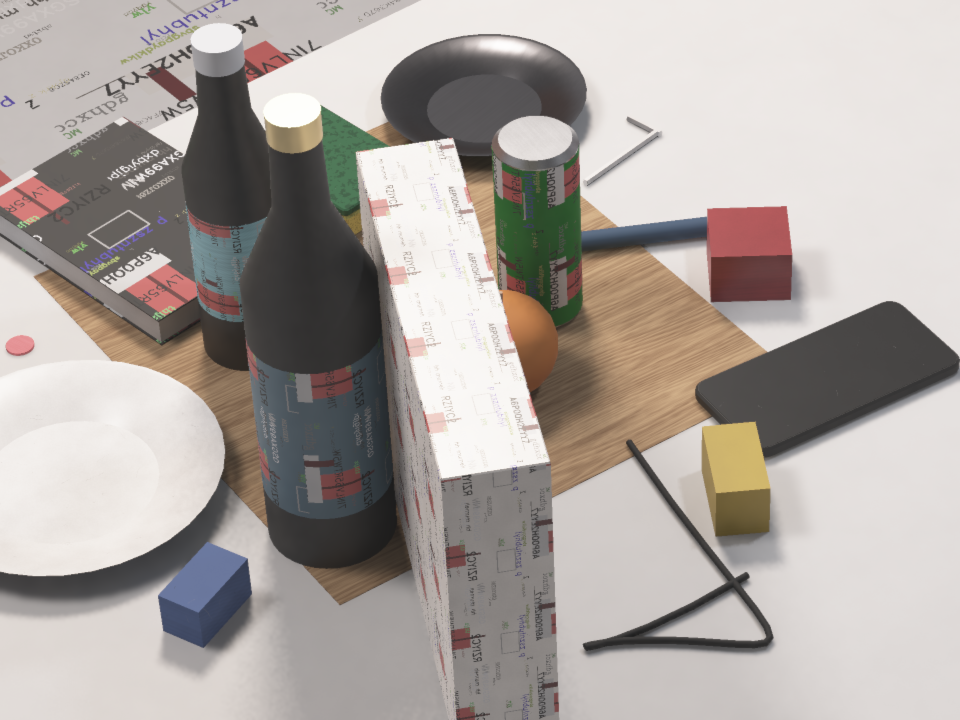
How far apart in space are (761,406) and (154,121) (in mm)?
1545

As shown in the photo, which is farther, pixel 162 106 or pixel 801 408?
pixel 162 106

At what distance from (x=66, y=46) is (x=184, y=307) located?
1.518 meters

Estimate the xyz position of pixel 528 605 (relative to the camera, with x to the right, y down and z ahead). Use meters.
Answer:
(0.025, 0.127, 1.609)

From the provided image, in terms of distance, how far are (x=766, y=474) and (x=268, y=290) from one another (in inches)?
12.61

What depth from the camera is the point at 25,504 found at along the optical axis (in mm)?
1841

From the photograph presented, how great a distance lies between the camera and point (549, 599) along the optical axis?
5.278 feet

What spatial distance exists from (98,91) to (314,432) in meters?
1.687

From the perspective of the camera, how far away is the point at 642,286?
1.977 m

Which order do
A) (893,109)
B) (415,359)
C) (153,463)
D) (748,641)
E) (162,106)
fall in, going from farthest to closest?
(162,106) > (893,109) > (153,463) > (748,641) > (415,359)

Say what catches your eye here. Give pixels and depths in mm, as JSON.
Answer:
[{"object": "coin", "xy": [20, 345], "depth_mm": 1956}]

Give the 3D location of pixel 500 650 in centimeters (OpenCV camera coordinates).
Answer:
(1.1, 15.2, 162.7)

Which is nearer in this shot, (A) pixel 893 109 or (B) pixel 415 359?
(B) pixel 415 359

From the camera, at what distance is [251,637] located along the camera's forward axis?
1758mm

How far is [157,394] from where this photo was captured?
189.5 centimetres

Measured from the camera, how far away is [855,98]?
83.51 inches

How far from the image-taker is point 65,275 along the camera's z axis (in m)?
2.005

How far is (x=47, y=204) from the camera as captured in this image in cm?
203.2
